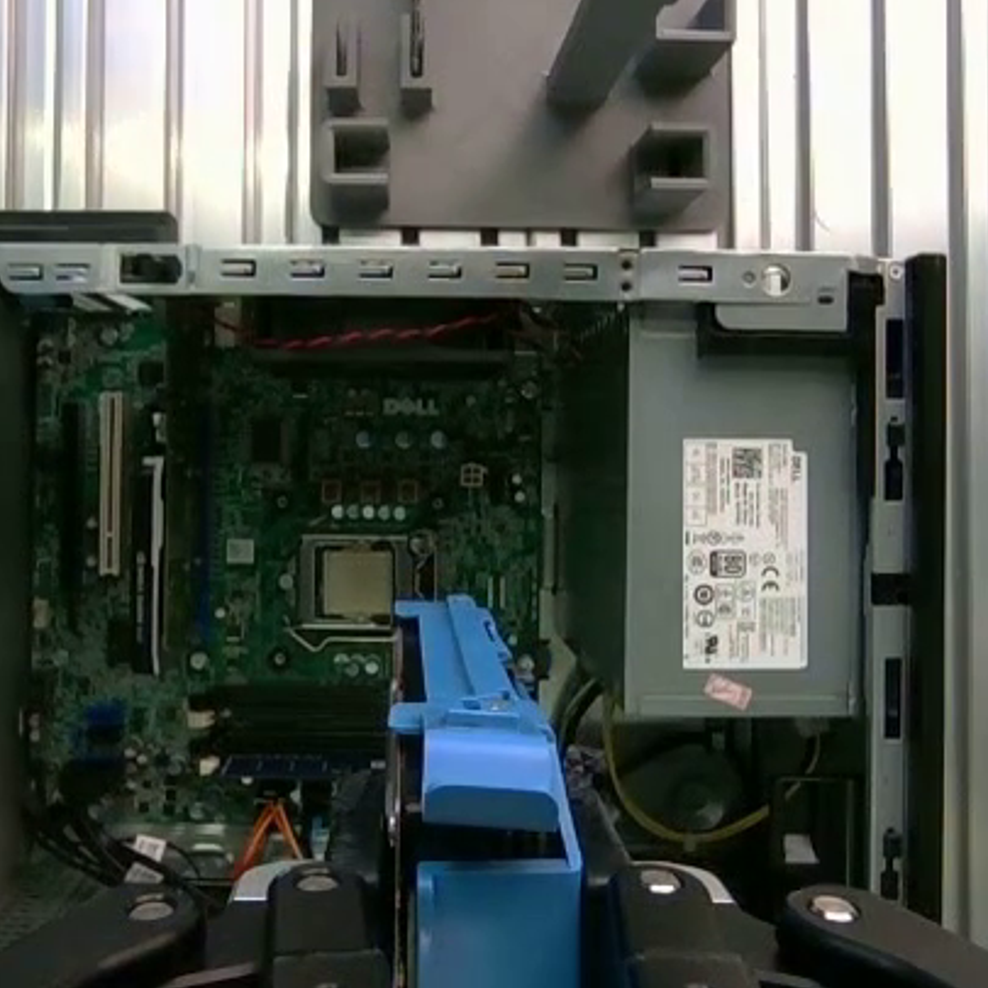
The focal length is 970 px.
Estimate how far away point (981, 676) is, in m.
0.48
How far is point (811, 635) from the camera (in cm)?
32.4
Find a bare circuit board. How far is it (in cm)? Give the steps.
Location: (245, 501)
Endpoints: (36, 567), (541, 580)
Span in pixels = √((541 − 36)² + (580 − 567)²) = 505 px
Physical span ≈ 24.2 cm
Distance from the camera = focal length × physical span / span in pixels = 970 × 24.2 / 505 = 46.5 cm
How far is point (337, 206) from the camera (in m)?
0.47
